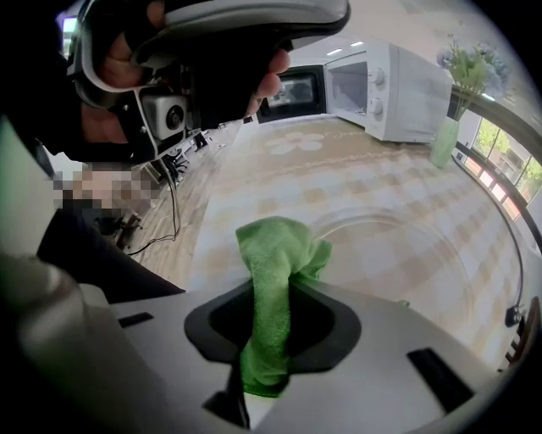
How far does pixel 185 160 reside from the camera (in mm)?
2910

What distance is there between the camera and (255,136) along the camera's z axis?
1.561 feet

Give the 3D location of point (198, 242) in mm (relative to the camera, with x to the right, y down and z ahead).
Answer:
(-118, 43, 183)

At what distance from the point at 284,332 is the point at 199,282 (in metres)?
0.121

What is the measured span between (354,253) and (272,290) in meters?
0.096

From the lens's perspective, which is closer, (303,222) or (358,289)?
(358,289)

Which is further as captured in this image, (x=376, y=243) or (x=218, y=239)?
(x=218, y=239)

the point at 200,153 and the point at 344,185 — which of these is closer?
the point at 344,185

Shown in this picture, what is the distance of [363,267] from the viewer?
109 millimetres

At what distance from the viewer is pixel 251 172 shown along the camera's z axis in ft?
0.919

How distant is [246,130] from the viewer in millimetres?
572

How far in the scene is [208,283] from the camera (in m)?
0.136

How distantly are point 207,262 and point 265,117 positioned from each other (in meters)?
0.681

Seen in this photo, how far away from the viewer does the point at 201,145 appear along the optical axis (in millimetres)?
3637

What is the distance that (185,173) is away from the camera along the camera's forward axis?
2.552 metres

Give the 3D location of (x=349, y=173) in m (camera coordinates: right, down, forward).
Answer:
(0.140, -0.076, 0.209)

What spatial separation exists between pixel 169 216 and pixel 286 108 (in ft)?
6.764

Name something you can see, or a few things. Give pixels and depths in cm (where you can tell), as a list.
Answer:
- glass turntable plate [428,275]
- pale green vase [442,140]
- green cloth [275,255]: 9.8 cm
- checked table cover [279,182]: 23.0 cm
- white microwave [398,89]
